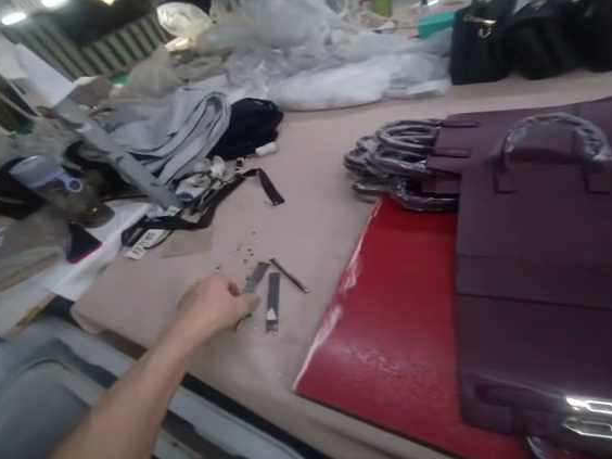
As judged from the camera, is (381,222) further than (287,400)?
Yes

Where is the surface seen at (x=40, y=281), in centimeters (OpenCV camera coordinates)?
(-48.8, 12.9, 57.6)

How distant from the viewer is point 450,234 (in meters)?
0.47

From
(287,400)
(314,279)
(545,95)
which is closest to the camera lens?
(287,400)

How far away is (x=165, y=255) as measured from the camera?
0.61 m

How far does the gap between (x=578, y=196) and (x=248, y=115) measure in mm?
665

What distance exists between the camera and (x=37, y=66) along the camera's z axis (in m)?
0.41

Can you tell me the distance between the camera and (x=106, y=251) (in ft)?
2.08

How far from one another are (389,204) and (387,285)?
0.574 feet

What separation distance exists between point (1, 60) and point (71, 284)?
0.47 meters

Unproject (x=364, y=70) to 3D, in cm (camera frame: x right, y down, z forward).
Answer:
(13.7, -50.6, 82.5)

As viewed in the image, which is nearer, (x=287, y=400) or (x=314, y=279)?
(x=287, y=400)

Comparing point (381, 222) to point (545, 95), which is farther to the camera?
point (545, 95)

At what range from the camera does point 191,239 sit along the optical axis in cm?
62.2

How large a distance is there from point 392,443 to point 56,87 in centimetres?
70.6

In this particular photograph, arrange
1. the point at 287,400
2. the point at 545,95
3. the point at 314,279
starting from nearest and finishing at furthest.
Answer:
the point at 287,400 → the point at 314,279 → the point at 545,95

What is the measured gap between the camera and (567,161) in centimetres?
44.9

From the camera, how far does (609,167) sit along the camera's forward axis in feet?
1.44

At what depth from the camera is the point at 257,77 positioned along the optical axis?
1.02 m

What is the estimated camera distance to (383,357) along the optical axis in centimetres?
38.1

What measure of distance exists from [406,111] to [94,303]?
797 millimetres

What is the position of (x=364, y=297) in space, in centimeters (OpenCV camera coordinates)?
(6.8, 10.8, 43.8)

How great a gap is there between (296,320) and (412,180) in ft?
1.00
